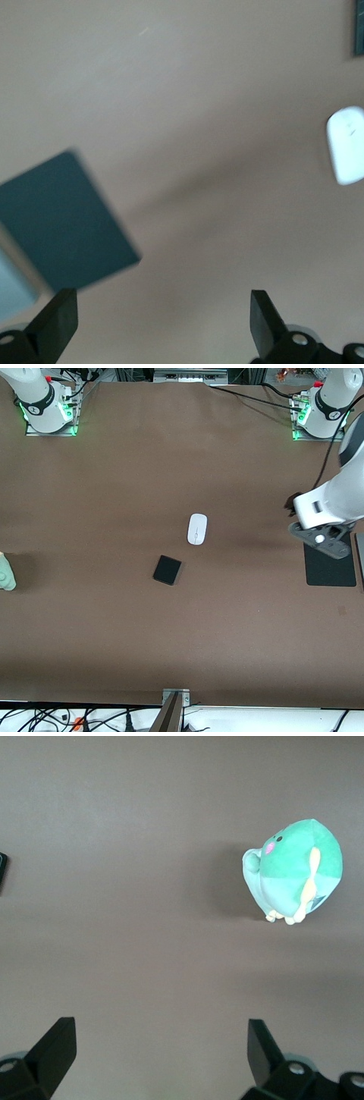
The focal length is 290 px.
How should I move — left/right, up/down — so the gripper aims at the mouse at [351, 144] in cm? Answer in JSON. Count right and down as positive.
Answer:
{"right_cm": 25.9, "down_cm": -9.9}
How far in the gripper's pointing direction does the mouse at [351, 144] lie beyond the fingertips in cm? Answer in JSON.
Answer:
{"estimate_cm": 27.7}
